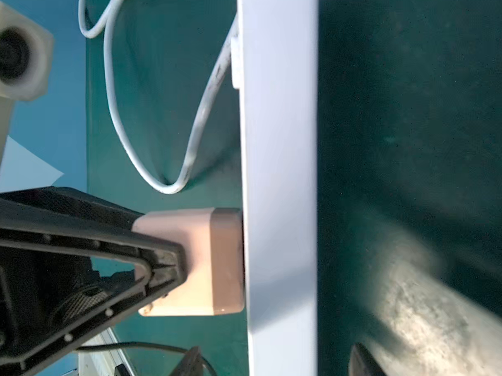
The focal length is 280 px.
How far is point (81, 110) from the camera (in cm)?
37.4
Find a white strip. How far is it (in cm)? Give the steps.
Position in the image: (277, 1)
Endpoints: (244, 222), (316, 222)
Span in the image = 316 − 244 = 72 px
True span ≈ 2.3 cm
Depth = focal length × true span ÷ span in the image = 280 × 2.3 ÷ 72 = 8.9 cm
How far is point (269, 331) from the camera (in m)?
0.094
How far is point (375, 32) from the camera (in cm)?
11.4
